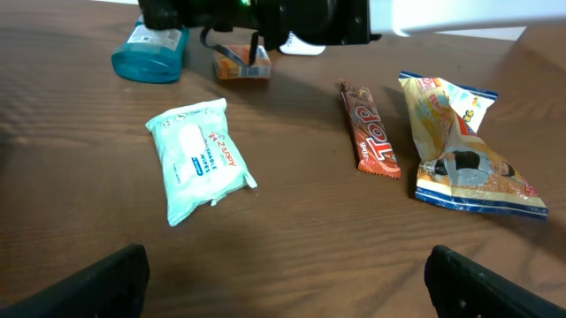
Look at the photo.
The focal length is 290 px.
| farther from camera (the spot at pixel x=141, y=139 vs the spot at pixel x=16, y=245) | spot at pixel x=141, y=139 |
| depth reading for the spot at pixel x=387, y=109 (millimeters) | 442 |
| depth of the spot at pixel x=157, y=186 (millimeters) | 264 |
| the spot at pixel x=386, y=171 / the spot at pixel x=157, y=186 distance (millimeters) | 245 |
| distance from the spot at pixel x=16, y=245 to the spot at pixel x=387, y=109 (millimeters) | 447 |
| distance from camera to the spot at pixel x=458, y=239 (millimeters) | 295 |
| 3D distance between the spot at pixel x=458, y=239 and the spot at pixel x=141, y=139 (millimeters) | 345 |
